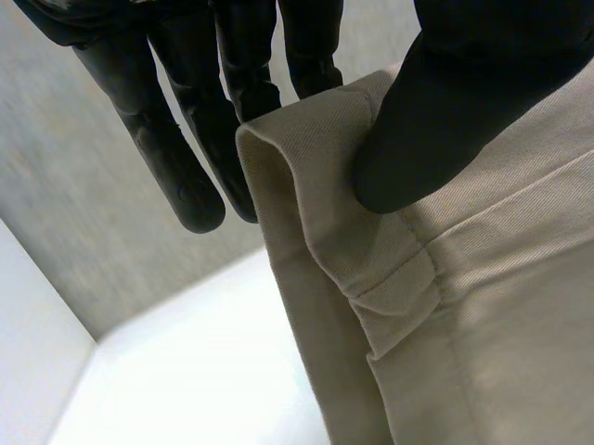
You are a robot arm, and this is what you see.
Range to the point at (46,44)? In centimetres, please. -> It's 66.0 cm away.
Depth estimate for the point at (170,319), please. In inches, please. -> Approximately 30.0 in.
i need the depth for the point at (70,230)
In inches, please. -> Somewhere near 28.4 in.
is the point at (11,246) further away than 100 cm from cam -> nope
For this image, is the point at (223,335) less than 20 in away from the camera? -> nope
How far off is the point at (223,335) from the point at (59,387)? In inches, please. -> Estimated: 11.6 in.
